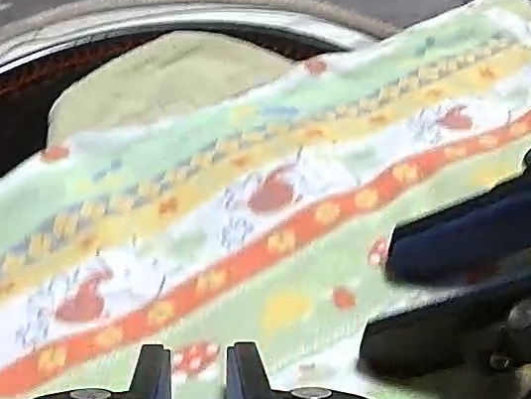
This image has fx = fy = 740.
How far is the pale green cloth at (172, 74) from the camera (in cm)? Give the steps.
Real size ≈ 9.6 cm
Edges: (48, 117), (258, 46)
Apparent size = √((258 - 48)² + (117 - 46)²) = 222 px
Distance = focal length · real size / apparent size = 740 · 9.6 / 222 = 32.0 cm
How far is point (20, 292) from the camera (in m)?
0.208
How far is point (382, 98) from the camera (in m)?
0.266
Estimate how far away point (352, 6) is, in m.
0.367
